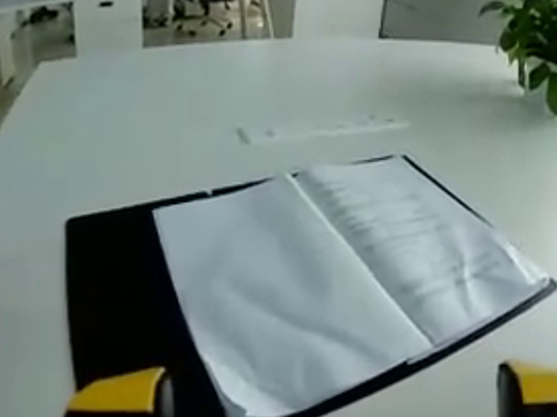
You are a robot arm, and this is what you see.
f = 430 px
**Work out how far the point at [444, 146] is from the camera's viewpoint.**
Around 67.5cm

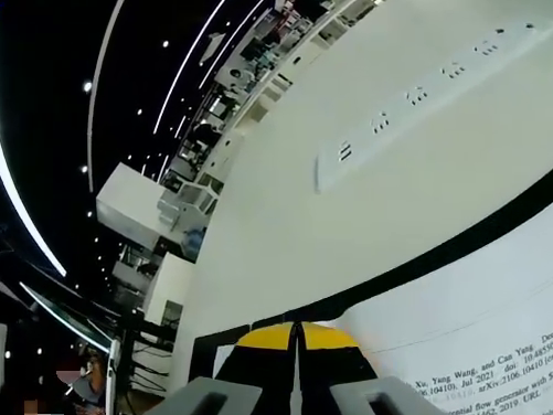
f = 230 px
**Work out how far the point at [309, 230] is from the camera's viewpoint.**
Around 19.7cm

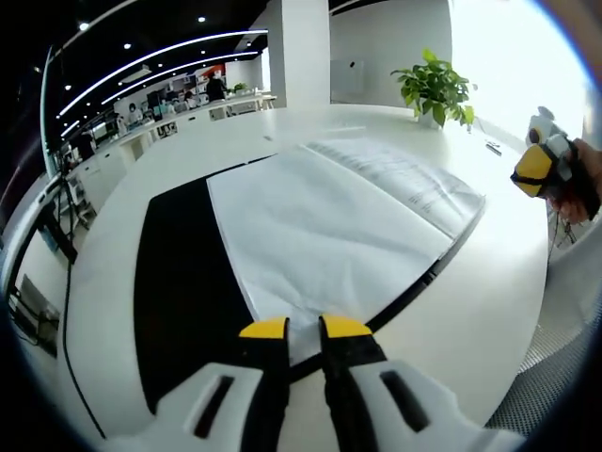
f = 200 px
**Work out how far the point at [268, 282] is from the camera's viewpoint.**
Around 14.6cm

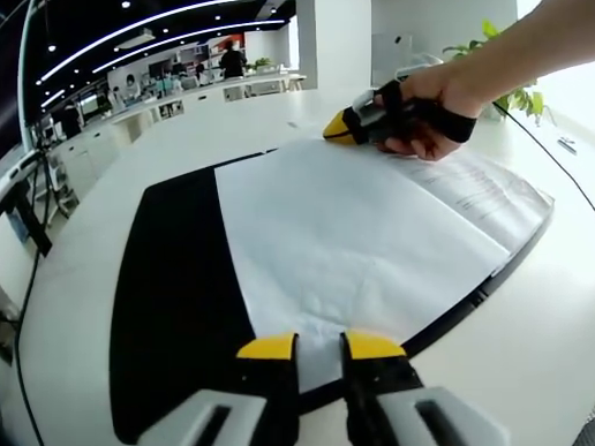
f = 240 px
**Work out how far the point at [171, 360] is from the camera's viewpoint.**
Around 11.4cm

